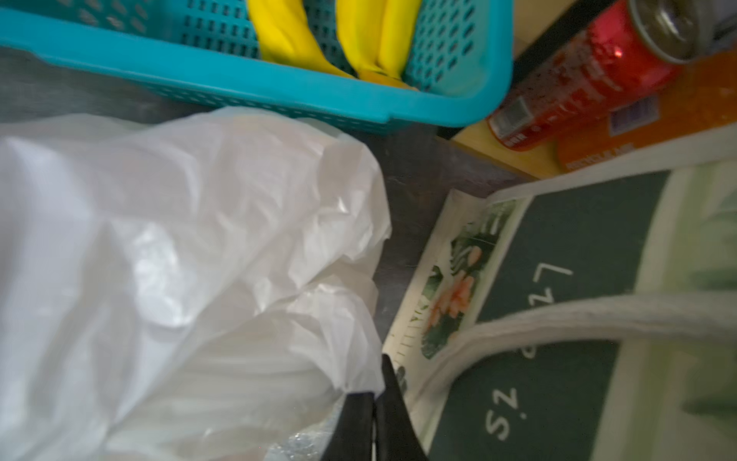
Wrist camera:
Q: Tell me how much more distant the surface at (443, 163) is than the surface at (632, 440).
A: About 171 mm
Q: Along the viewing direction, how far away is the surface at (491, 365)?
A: About 115 mm
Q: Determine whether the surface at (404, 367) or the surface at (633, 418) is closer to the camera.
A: The surface at (633, 418)
